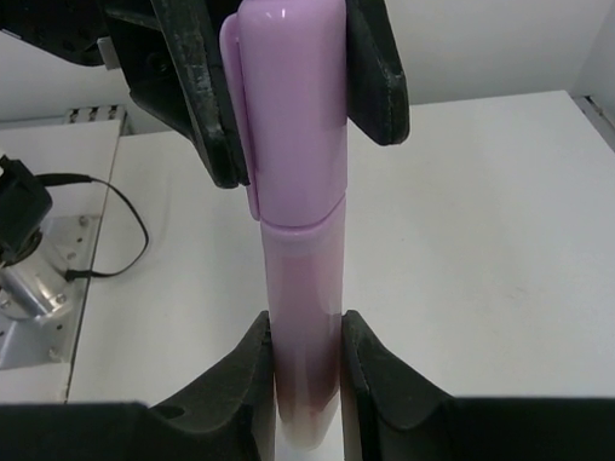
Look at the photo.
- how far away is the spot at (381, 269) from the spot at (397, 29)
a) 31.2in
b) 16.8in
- b
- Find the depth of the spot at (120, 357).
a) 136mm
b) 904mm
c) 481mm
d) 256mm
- c
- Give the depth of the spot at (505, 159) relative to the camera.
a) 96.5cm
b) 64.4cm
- b
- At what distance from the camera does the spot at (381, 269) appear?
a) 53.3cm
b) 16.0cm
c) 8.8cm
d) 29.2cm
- a
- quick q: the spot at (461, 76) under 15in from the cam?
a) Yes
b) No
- b
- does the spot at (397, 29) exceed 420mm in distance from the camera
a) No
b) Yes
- b
